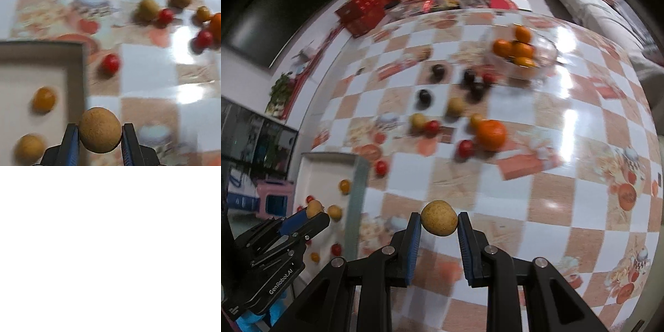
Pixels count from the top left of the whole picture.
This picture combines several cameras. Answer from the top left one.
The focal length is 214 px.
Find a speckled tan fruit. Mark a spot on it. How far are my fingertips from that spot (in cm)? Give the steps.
Where the fingertips would meet: at (100, 130), depth ≈ 13.1 cm
Speckled tan fruit: at (100, 130), depth ≈ 10.8 cm
Forward = object depth − fingertip depth = 10.8 − 13.1 = -2.3 cm
Right of the fingertips ≈ 0.0 cm
Down from the fingertips ≈ -0.6 cm
Total distance = √(forward² + right² + down²) = √((-2.3)² + 0.0² + (-0.6)²) = 2.4 cm
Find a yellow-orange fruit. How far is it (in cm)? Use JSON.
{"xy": [44, 98], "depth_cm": 19.7}
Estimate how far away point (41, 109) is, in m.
0.200
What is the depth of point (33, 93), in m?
0.215
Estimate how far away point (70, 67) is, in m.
0.229
